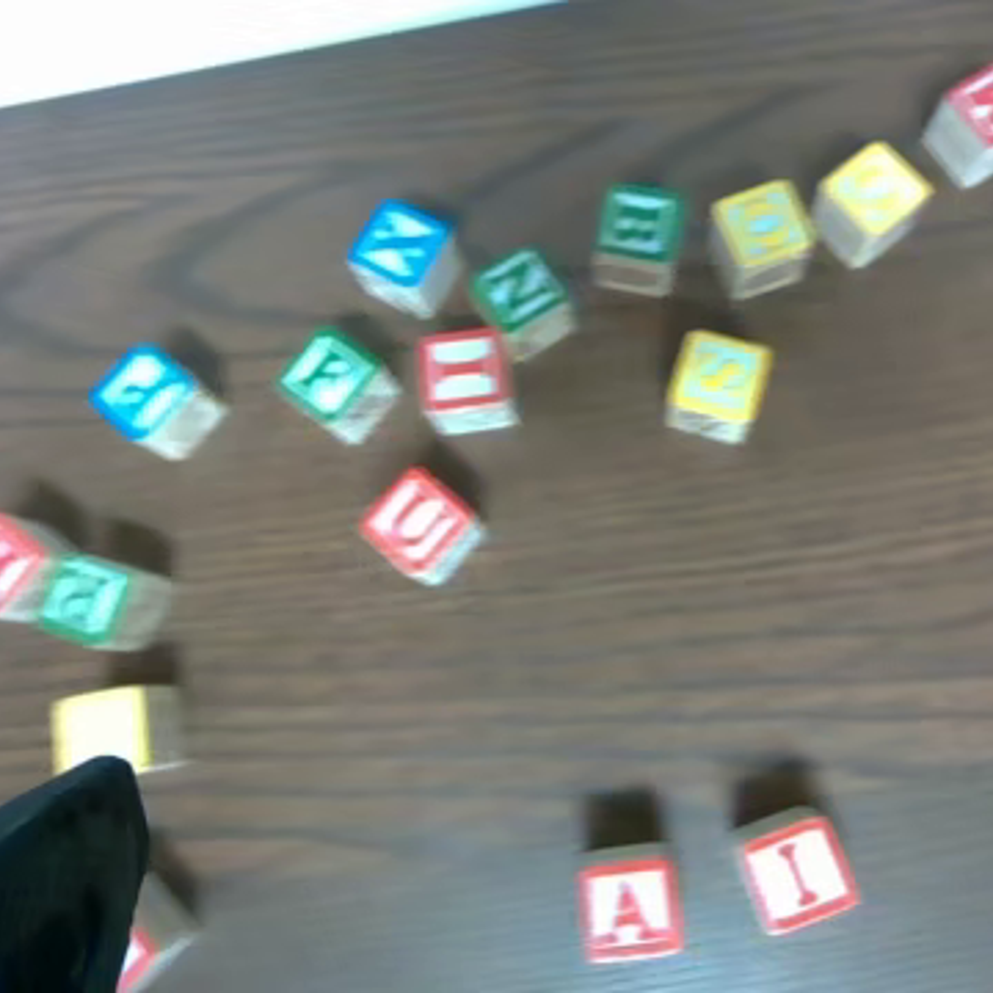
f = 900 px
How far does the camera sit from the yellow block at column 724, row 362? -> about 32.6 centimetres
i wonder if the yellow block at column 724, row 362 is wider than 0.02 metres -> yep
